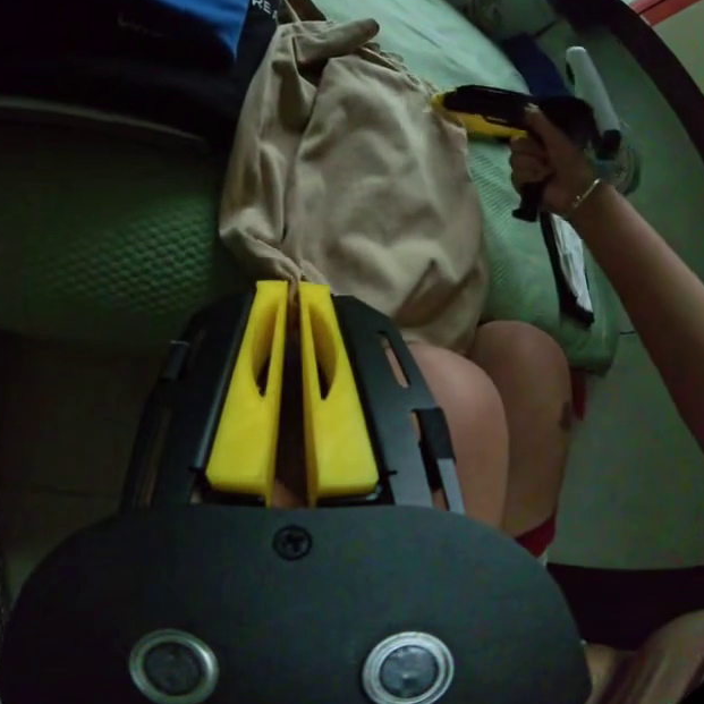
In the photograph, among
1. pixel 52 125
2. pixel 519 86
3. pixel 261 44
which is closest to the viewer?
pixel 52 125

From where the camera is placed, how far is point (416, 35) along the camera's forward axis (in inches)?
18.16

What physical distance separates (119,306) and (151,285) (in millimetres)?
29

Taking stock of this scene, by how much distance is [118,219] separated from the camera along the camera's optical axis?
166 millimetres

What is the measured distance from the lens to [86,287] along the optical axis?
16.6 cm

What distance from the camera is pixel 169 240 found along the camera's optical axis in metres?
0.189

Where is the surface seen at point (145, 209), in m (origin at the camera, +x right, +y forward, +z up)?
(-0.142, 0.175, 0.097)

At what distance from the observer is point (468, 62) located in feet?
2.054

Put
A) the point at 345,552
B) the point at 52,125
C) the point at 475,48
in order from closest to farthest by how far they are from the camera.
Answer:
the point at 345,552 → the point at 52,125 → the point at 475,48

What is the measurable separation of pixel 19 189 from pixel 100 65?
10.4cm

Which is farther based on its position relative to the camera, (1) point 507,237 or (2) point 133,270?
(1) point 507,237

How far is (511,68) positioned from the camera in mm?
1118

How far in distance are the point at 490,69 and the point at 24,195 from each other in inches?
52.27

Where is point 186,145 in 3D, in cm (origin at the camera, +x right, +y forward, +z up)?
(-12.2, 18.5, 15.4)

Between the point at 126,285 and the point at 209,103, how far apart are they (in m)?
0.141

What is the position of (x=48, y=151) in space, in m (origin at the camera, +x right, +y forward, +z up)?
(-0.206, 0.122, 0.132)

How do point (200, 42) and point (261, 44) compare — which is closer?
point (200, 42)

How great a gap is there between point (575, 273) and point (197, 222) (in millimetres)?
741

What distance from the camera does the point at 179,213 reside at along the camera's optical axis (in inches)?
7.47

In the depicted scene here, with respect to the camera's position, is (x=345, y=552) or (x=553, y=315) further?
(x=553, y=315)

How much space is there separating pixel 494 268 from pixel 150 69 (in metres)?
0.444

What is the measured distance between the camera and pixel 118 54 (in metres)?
0.099

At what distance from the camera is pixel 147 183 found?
17.3 cm
